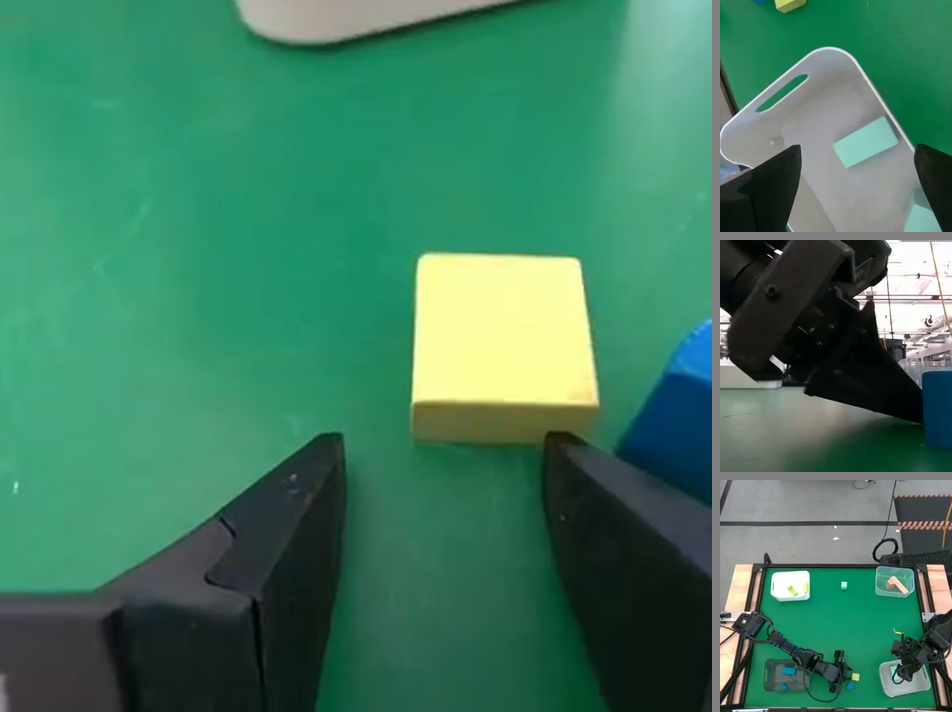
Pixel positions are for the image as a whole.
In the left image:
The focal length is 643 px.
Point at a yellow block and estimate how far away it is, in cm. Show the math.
Position in the image: (503, 341)
Opposite edges: (505, 256), (505, 444)
Span in the image = 444 - 256 = 188 px
Real span ≈ 3.2 cm
Depth = focal length × real span / span in the image = 643 × 3.2 / 188 = 10.9 cm
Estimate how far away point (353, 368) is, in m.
0.11
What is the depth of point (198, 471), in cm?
10.4
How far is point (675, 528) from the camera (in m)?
0.07
